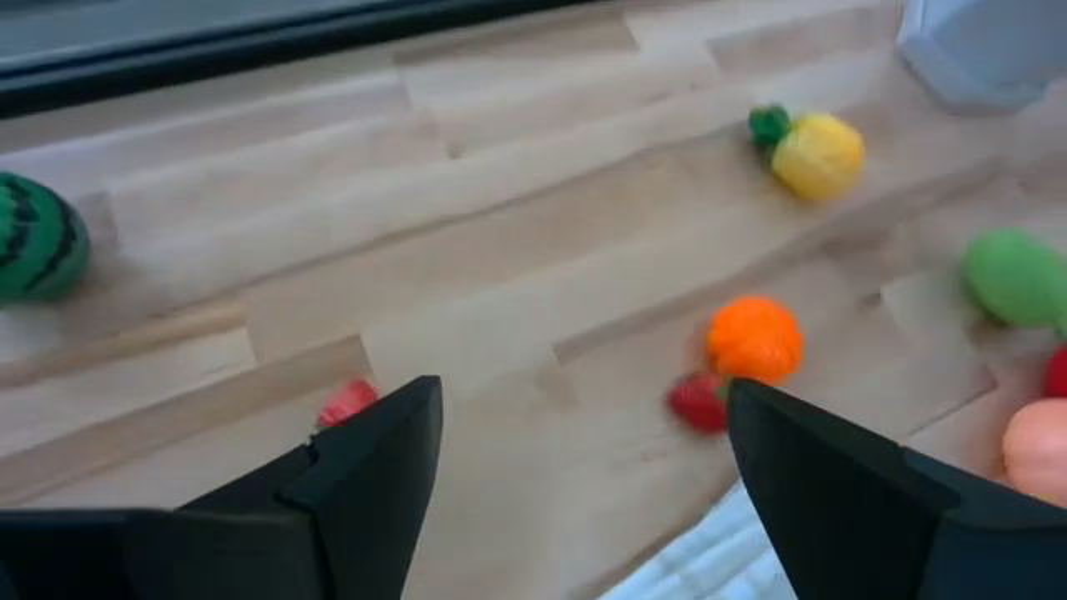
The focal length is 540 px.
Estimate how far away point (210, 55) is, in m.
0.32
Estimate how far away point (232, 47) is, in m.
0.32
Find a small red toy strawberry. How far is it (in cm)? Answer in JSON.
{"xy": [694, 400], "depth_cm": 29.3}
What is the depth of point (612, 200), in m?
0.35
